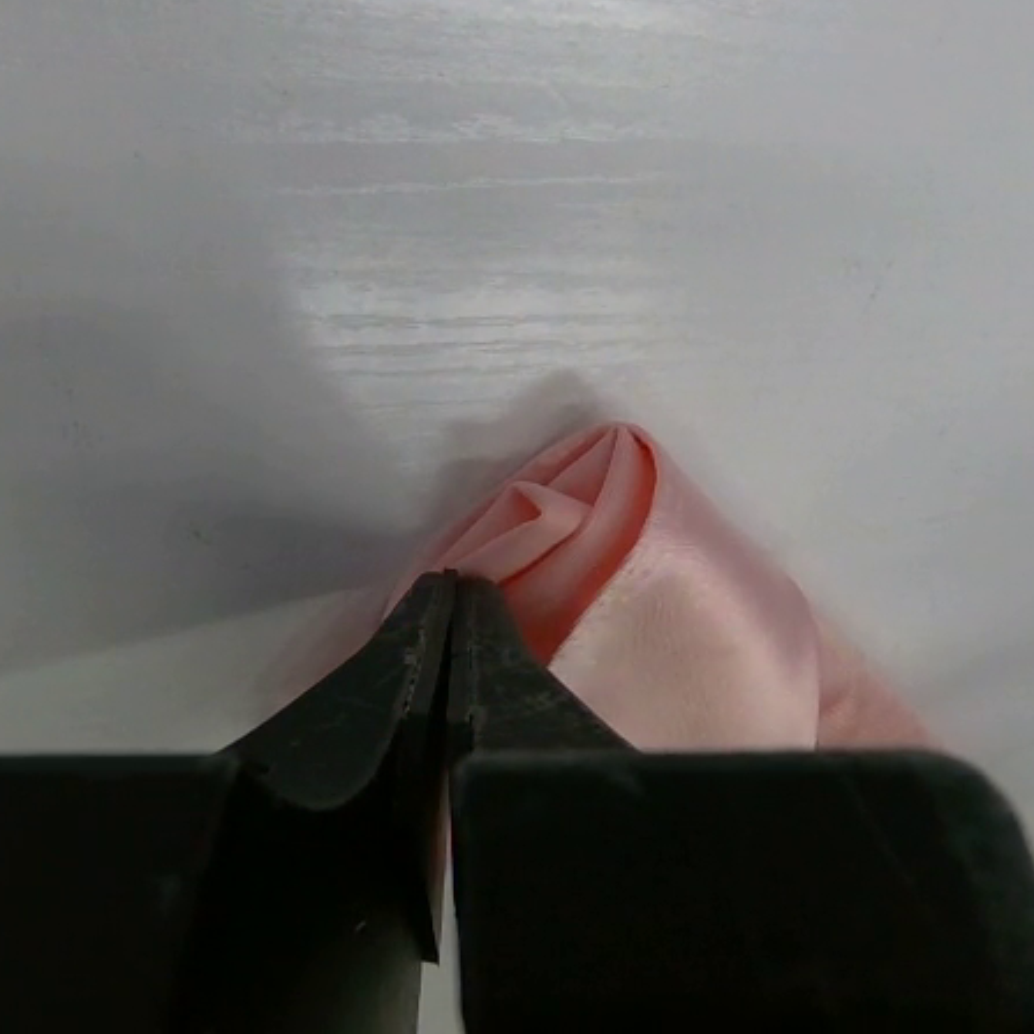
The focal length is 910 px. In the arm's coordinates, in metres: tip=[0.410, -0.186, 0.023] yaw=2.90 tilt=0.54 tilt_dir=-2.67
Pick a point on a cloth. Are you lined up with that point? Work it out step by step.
Cloth: at (653, 607)
Spot straight below the gripper: (439, 565)
Offset right in the picture ≈ 0.031 m
Offset up in the picture ≈ -0.006 m
Picture right, in the arm's axes = (cos(yaw), sin(yaw)) = (cos(2.90), sin(2.90)) = (-0.971, 0.239)
Picture up, in the arm's axes = (-sin(yaw), cos(yaw)) = (-0.239, -0.971)
Move = offset right * picture right + offset up * picture up = 0.031 * (-0.971, 0.239) + (-0.006) * (-0.239, -0.971) = (-0.029, 0.013) m
New position = tip + move = (0.410, -0.186) + (-0.029, 0.013) = (0.381, -0.173) m
Distance to move = sqrt((-0.029)^2 + 0.013^2) = 0.032 m
Lined up (within 0.02 m)? 0.032 >= 0.02, so no
